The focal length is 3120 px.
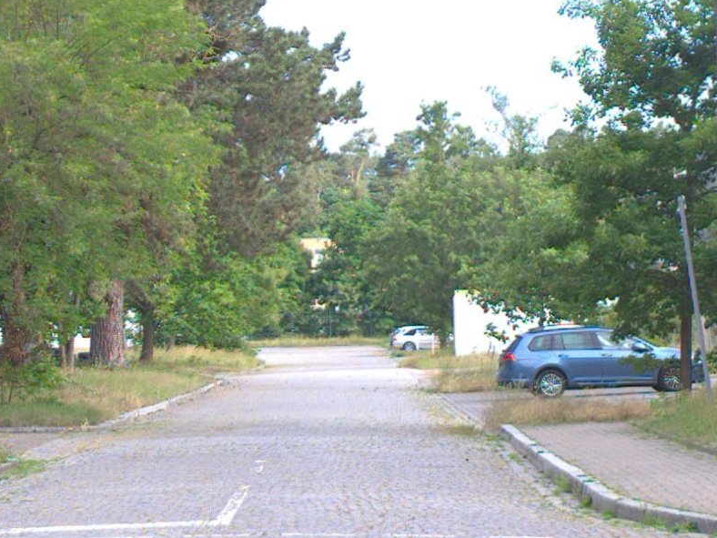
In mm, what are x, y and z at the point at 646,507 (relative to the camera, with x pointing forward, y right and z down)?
(25337, 2331, 1918)

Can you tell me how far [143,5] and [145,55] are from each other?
122 centimetres

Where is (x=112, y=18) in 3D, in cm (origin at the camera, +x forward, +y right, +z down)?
(4715, -372, -376)

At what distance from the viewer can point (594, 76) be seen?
47.2m

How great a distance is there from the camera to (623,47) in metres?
47.1

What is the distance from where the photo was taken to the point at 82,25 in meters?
48.3

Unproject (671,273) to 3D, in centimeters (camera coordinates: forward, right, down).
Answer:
(4465, 446, 6)

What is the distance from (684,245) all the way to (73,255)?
1028 centimetres

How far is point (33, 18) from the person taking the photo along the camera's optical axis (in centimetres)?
4892

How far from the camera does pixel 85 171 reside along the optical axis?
48938mm

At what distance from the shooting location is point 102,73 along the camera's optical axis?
46.6 m

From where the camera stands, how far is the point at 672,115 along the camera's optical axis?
155 ft

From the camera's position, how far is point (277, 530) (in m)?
22.7

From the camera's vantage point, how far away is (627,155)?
44.2 m
